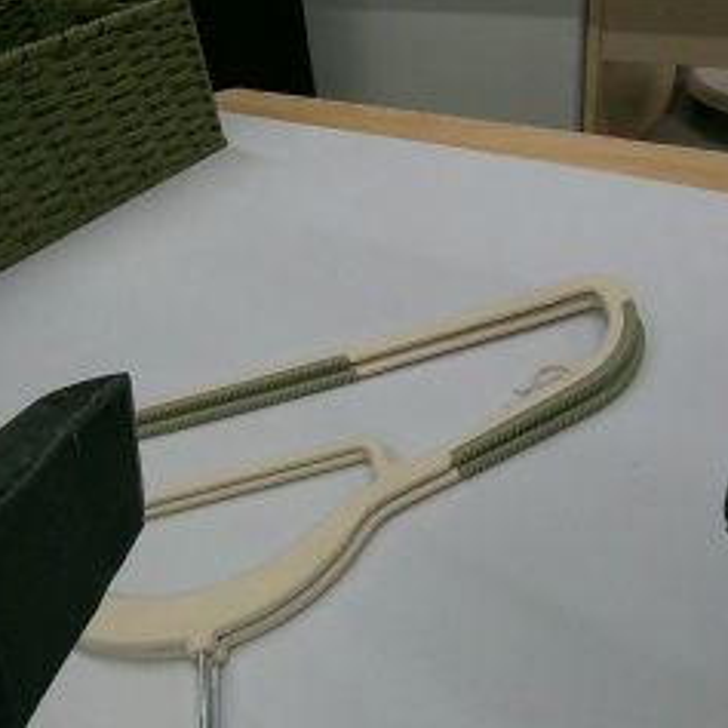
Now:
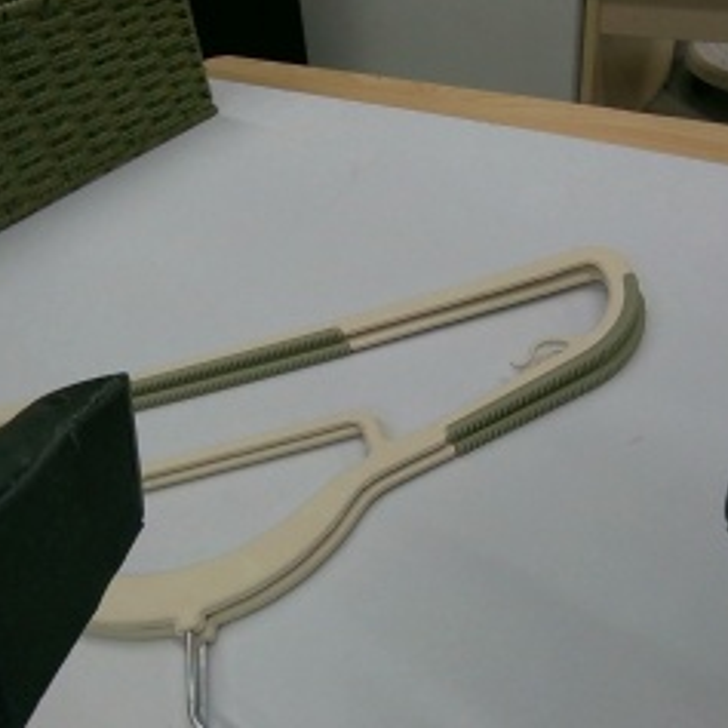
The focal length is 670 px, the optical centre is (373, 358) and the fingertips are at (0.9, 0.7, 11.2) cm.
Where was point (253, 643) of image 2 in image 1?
[265, 664]
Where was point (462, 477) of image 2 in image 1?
[466, 501]
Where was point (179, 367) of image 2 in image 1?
[188, 394]
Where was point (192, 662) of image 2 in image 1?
[205, 683]
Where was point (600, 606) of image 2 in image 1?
[604, 623]
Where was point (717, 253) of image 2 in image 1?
[714, 279]
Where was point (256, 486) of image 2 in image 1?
[264, 511]
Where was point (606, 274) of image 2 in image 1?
[606, 302]
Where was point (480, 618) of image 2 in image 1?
[486, 638]
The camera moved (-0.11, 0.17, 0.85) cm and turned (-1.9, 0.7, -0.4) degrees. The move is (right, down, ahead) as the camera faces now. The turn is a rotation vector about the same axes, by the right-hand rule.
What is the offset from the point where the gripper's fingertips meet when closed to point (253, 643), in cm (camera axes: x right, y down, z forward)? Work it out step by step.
In image 1: (265, 664)
Lens distortion: small
Without the rotation = (265, 664) rotated by (1.9, -0.7, 0.4) degrees = (256, 637)
Parallax in y = 637 − 643 = -6 px, too small to triangulate
Estimated depth ≈ 20.8 cm
Right of the camera = (x − centre x) × depth ÷ focal length = (253 − 373) × 20.8 ÷ 670 = -3.7 cm
Down from the camera = (y − centre y) × depth ÷ focal length = (643 − 358) × 20.8 ÷ 670 = 8.8 cm
Offset = (right, down, depth) − fingertips = (-3.7, 8.8, 20.8) − (0.9, 0.7, 11.2) = (-4.6, 8.1, 9.6) cm
Would the fingertips close on that exact spot? no
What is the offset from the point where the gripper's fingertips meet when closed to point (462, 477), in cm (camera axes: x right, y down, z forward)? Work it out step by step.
In image 1: (466, 501)
Lens distortion: small
Without the rotation = (466, 501) rotated by (1.9, -0.7, 0.4) degrees = (456, 478)
Parallax in x = 456 − 462 = -6 px, too small to triangulate
Estimated depth ≈ 24.5 cm
Right of the camera = (x − centre x) × depth ÷ focal length = (462 − 373) × 24.5 ÷ 670 = 3.3 cm
Down from the camera = (y − centre y) × depth ÷ focal length = (477 − 358) × 24.5 ÷ 670 = 4.4 cm
Offset = (right, down, depth) − fingertips = (3.3, 4.4, 24.5) − (0.9, 0.7, 11.2) = (2.4, 3.7, 13.3) cm
Would the fingertips close on that exact spot? no
